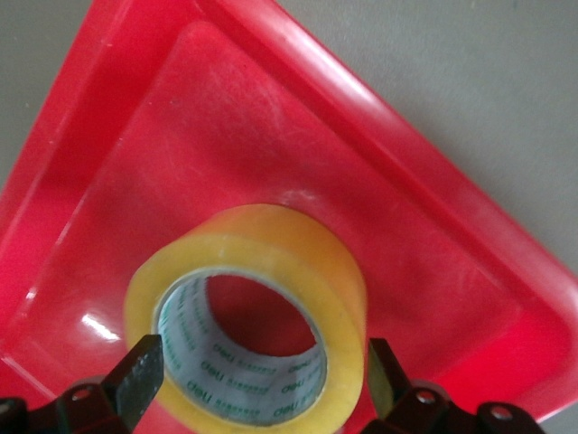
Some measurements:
What lateral correction lines the TCP up with the plain red tray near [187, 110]? In meters, please.
=> left by 0.042 m
What lateral correction lines the TCP up with the tape? In meters, please.
=> left by 0.025 m
How far forward must the end effector still travel before its fingertips come level with the plain red tray? In meters, please.
=> 0.028 m
How much further along its pointing direction must the tool tip go to reach the level of the tape? In meters, please.
=> 0.012 m
